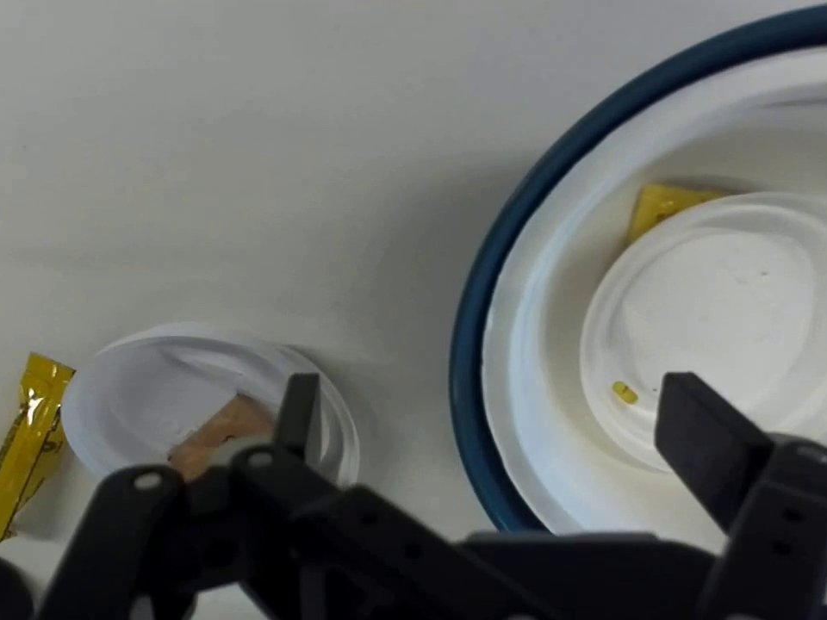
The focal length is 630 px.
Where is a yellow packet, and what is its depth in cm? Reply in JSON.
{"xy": [17, 457], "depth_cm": 27.3}
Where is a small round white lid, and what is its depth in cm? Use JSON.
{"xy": [724, 301], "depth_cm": 21.1}
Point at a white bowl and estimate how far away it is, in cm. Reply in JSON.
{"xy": [531, 345], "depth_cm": 19.0}
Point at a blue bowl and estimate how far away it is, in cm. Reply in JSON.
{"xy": [472, 345], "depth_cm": 17.6}
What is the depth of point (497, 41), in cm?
20.5
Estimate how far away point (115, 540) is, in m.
0.093
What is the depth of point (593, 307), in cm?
21.2
